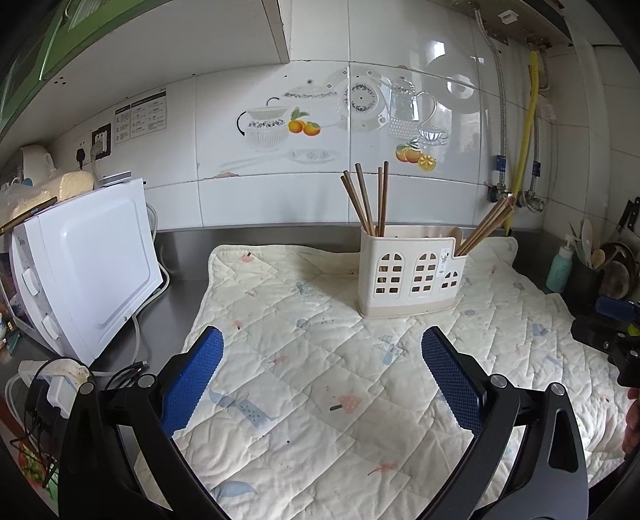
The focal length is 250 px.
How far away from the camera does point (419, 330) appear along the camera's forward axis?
365 millimetres

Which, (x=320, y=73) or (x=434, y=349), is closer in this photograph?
(x=434, y=349)

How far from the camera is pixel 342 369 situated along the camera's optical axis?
299mm

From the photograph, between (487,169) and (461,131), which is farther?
(487,169)

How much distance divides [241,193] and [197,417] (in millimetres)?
429

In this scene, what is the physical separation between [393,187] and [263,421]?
49.1cm

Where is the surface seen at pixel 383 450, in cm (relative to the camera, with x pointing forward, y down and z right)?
(18.9, 19.4, 6.1)

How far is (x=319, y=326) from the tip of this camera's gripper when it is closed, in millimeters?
261

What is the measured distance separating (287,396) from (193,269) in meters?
0.41

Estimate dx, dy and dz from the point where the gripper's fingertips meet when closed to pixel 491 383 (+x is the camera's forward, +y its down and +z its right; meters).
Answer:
(-0.070, 0.008, 0.058)

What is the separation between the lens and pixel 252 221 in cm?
52.1

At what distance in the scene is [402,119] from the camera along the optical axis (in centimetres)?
44.6

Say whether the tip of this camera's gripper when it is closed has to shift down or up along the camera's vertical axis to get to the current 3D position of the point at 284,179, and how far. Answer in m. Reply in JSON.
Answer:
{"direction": "up", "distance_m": 0.198}

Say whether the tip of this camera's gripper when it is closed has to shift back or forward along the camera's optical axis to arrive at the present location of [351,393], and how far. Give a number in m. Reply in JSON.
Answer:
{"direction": "forward", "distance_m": 0.131}

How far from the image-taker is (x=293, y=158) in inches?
18.60

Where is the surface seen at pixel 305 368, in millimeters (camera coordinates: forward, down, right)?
(300, 144, -23)

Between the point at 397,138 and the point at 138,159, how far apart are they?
0.60 metres

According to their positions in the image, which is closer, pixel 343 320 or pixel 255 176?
pixel 343 320

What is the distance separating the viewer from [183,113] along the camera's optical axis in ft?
1.33

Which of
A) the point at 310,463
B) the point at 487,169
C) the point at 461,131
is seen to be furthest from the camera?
the point at 487,169

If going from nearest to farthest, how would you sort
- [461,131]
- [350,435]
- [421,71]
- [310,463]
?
[310,463]
[350,435]
[421,71]
[461,131]

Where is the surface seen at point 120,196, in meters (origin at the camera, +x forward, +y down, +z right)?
(0.321, -0.112, -0.364)

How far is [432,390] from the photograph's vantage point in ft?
0.84

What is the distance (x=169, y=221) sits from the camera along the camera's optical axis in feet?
1.65

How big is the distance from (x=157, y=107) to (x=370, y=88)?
1.567 ft

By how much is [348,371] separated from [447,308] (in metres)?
0.24

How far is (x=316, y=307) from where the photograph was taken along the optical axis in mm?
431
